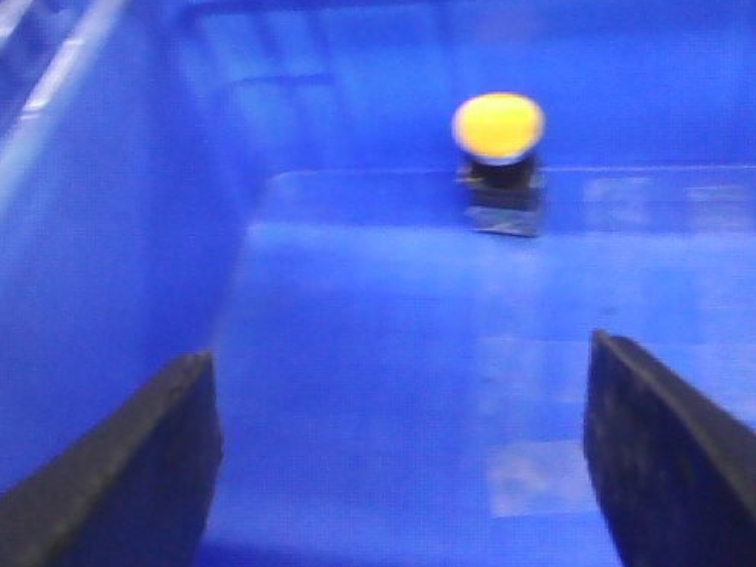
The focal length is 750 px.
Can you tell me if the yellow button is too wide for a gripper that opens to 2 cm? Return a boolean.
True
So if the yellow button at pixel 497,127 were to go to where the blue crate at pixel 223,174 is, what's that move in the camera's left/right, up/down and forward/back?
14.3 cm to the left, 2.1 cm down and 6.6 cm forward.
